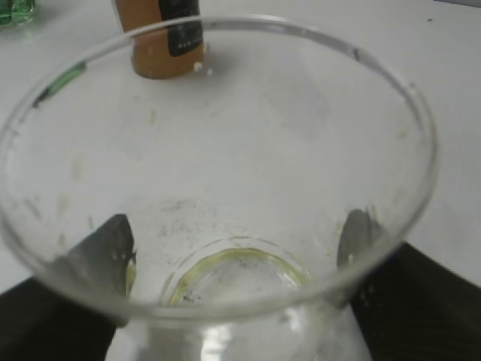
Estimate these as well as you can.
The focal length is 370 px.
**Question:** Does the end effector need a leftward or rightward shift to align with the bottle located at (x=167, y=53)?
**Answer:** left

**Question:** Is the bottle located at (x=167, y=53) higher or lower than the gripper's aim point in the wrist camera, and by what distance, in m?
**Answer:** 0.044 m up

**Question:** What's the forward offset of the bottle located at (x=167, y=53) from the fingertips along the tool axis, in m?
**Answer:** 0.131 m

